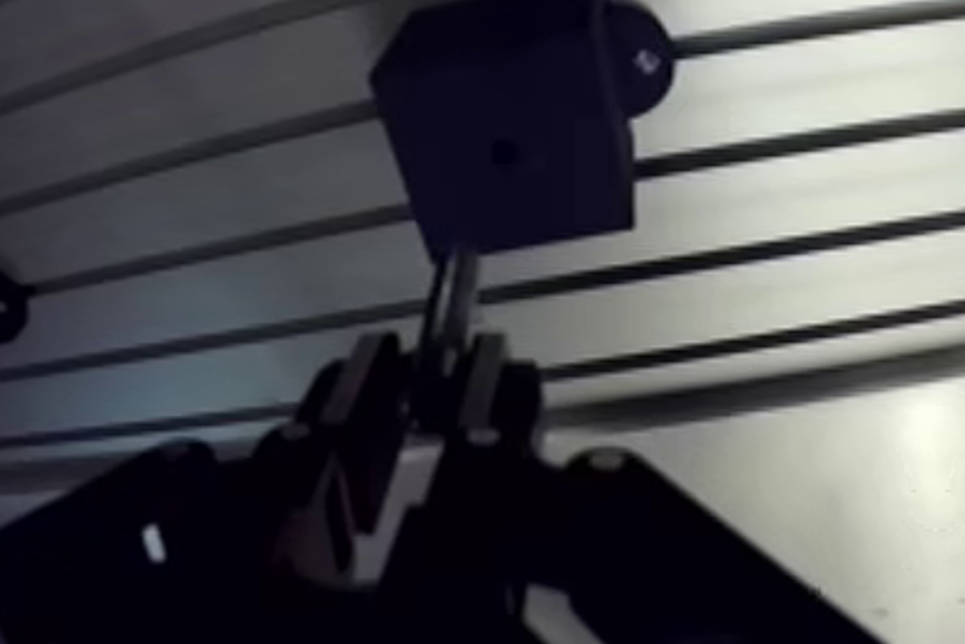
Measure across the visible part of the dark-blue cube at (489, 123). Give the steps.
Real size ≈ 7.5 cm
Endpoints: (394, 142), (615, 99)
Size in pixels = √((615 − 394)² + (142 − 99)²) = 225 px
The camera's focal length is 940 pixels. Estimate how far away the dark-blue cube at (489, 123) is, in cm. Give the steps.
Depth = focal length × real size ÷ size in pixels = 940 × 7.5 ÷ 225 = 31.3 cm
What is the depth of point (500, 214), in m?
0.321
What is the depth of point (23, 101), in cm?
37.3
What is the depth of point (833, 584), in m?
0.526
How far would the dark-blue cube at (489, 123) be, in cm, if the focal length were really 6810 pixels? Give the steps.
Depth = focal length × real size ÷ size in pixels = 6810 × 7.5 ÷ 225 = 227.0 cm
